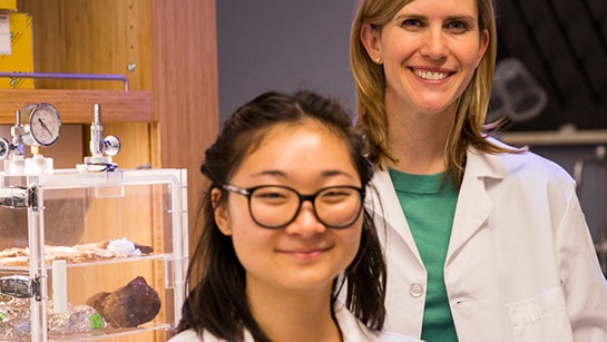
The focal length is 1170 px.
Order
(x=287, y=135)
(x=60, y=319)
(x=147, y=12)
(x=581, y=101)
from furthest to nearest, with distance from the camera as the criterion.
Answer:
(x=581, y=101) > (x=147, y=12) > (x=60, y=319) > (x=287, y=135)

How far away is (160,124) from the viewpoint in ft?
10.7

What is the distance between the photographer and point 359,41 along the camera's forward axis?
208 cm

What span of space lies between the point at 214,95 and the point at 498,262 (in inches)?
59.1

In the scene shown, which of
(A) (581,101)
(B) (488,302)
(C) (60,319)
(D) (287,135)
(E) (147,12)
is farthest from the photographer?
(A) (581,101)

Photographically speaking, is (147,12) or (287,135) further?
(147,12)

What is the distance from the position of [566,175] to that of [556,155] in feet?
10.8

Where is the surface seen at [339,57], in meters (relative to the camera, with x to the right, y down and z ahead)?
(0.16, -0.53, 5.43)

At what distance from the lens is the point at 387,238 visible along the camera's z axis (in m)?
2.07

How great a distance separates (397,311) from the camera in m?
2.01

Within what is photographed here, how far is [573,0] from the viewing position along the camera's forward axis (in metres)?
5.10

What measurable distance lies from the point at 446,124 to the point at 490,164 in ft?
0.38

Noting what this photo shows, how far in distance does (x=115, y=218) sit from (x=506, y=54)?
2857 millimetres

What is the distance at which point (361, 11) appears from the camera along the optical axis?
2060 mm

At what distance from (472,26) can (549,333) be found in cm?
54

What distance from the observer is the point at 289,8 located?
5.52 metres

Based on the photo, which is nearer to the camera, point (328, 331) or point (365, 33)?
point (328, 331)

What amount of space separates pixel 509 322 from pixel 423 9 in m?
0.57

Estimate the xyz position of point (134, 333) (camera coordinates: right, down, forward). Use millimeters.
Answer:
(-440, 423, 3050)

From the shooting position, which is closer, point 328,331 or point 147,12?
point 328,331

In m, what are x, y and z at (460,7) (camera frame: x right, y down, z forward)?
(0.26, -0.28, 1.97)

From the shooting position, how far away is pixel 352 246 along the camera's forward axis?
1.53m

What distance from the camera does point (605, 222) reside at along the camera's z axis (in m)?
5.12
